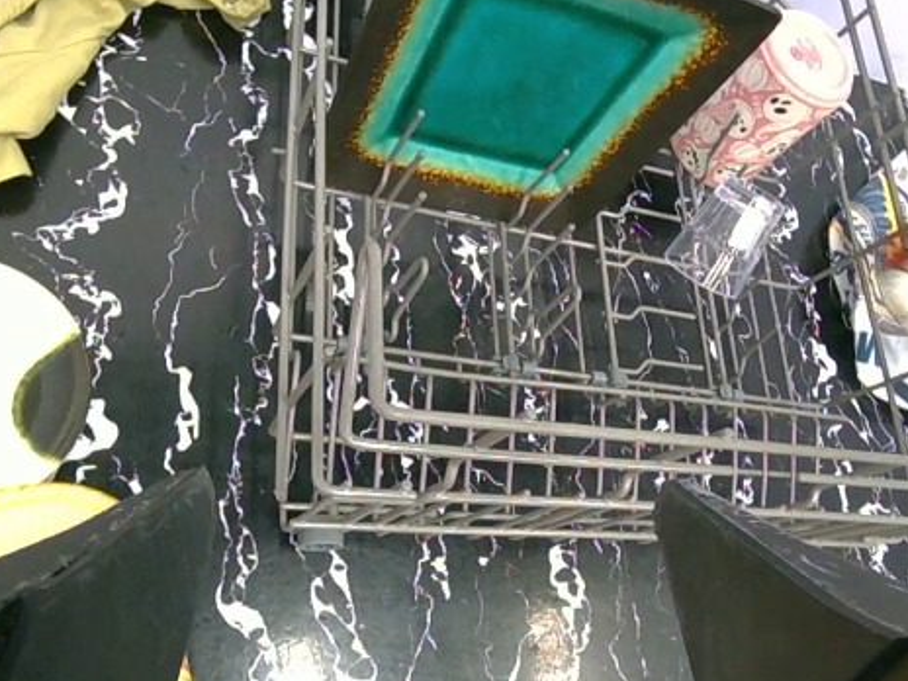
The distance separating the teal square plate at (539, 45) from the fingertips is 34.7 centimetres.
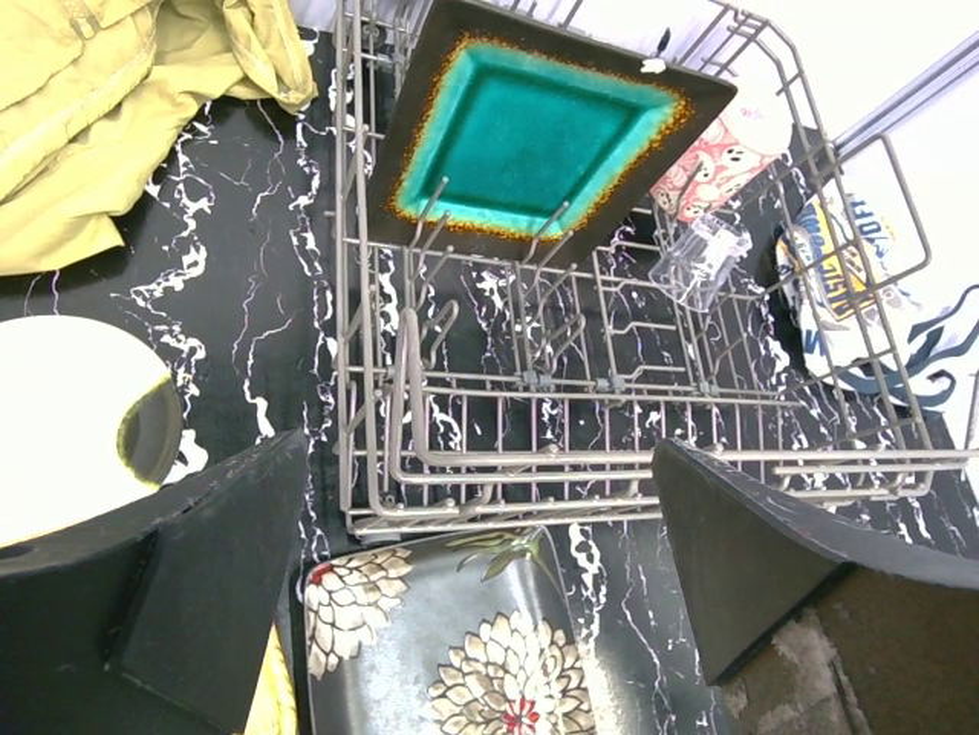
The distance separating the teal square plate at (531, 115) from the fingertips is 31.0 centimetres.
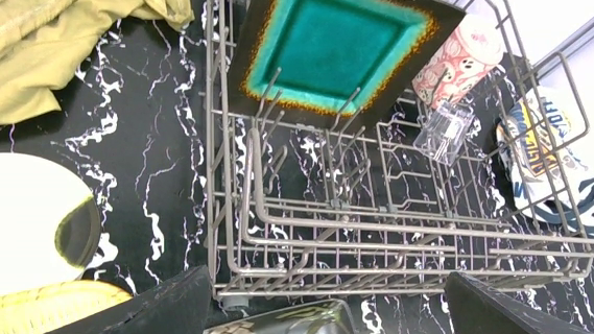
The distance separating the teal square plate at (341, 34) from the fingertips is 35.1 centimetres.
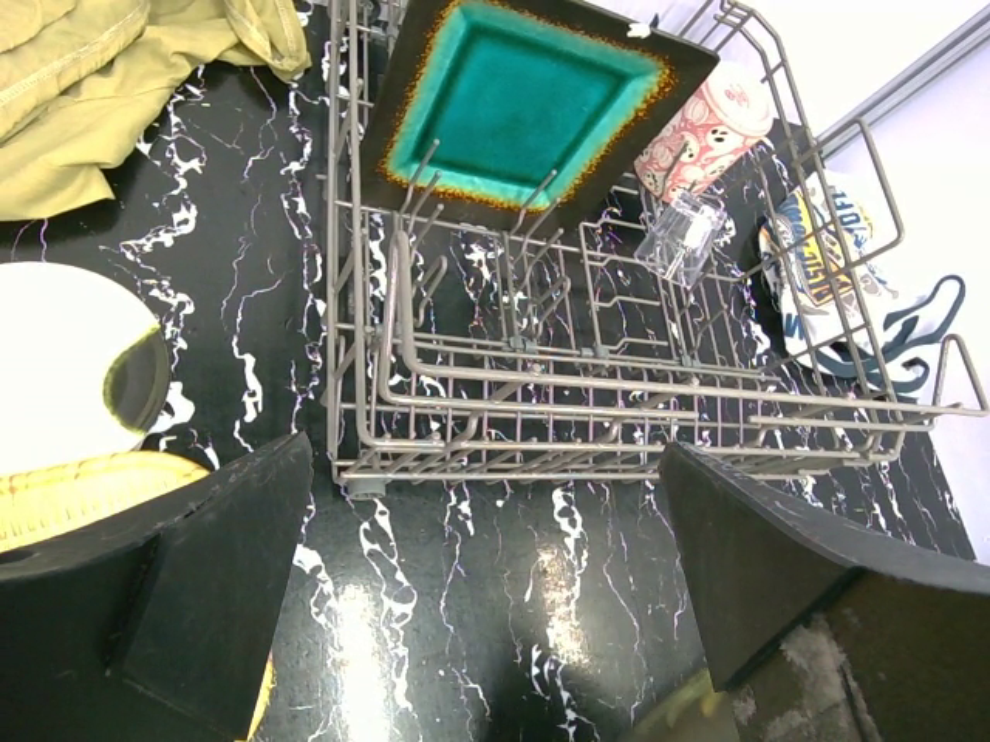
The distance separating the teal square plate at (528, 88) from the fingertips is 34.6 centimetres.
